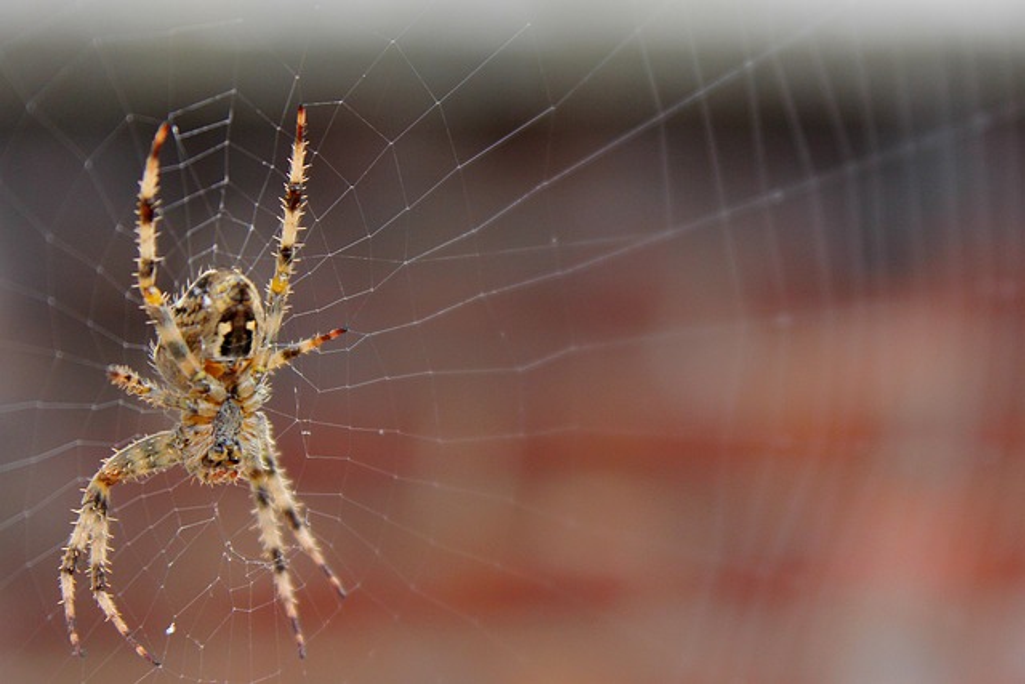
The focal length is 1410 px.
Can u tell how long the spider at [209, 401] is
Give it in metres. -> 0.035 m
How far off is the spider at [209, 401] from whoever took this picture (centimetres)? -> 8.6 cm
